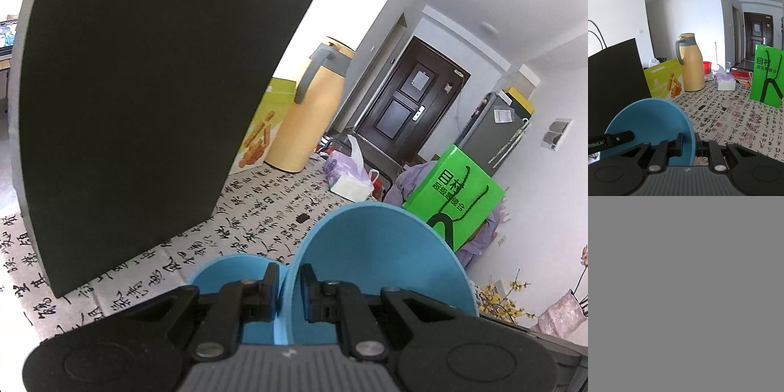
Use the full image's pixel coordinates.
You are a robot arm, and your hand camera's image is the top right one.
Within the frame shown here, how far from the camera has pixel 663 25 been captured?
129.76 inches

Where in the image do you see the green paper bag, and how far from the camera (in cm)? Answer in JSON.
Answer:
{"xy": [769, 74], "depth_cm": 40.0}

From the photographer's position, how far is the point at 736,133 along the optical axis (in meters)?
0.35

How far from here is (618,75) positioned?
28.4 centimetres

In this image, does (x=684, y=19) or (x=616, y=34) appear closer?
(x=616, y=34)

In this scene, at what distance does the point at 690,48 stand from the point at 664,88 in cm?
24.1

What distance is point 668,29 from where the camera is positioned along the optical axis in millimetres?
3248

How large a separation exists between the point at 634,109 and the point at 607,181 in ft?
0.45

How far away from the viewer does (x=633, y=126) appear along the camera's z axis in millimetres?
167

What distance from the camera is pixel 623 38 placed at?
1944 mm

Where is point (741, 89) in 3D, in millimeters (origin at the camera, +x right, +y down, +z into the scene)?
(328, -55, 608)

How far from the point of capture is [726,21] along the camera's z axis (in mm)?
2264

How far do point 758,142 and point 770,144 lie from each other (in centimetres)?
4.9

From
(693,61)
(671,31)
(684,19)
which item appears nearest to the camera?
(693,61)

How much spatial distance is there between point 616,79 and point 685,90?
0.42 meters

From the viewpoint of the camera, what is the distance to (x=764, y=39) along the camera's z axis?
3244 millimetres

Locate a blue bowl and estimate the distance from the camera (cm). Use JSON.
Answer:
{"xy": [651, 123], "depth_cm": 17.4}

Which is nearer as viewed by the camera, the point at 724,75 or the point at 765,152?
the point at 765,152

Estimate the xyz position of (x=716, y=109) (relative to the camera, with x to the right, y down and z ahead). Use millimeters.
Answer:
(134, 49, 485)
